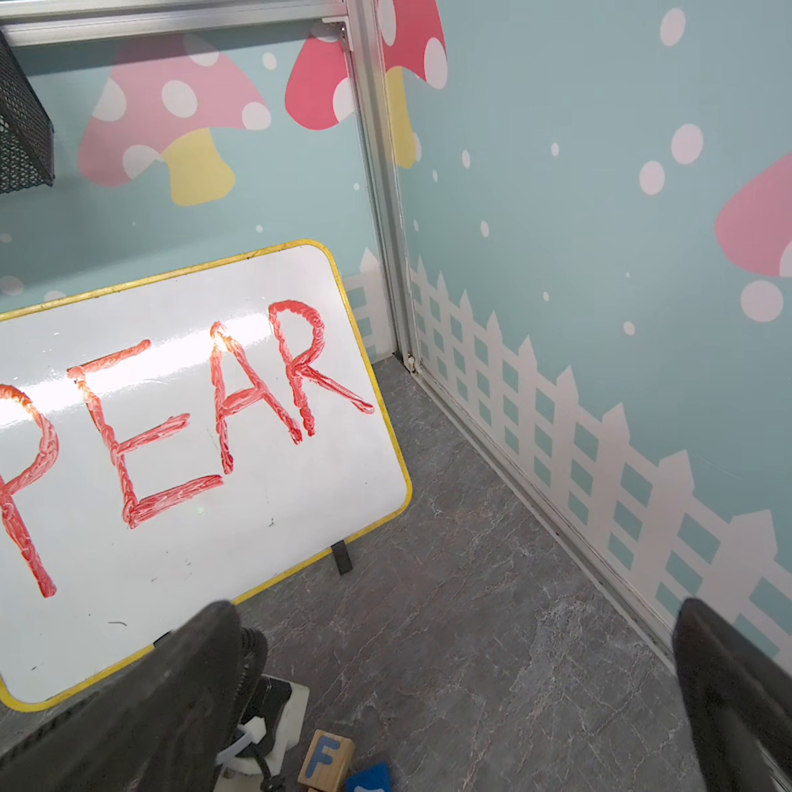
(1) Which way and how far, on each of its three axes, should the hand travel to reach the block at (329, 757) in centimeters?
Solution: 9.5 cm to the left, 28.5 cm down and 11.3 cm forward, relative to the hand.
(2) Left or right: where is the whiteboard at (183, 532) relative to the jaws?
Solution: Left, that's it.
(3) How much farther forward along the tool axis is the whiteboard than the fingertips in centimeters?
Solution: Around 23.2 cm to go.
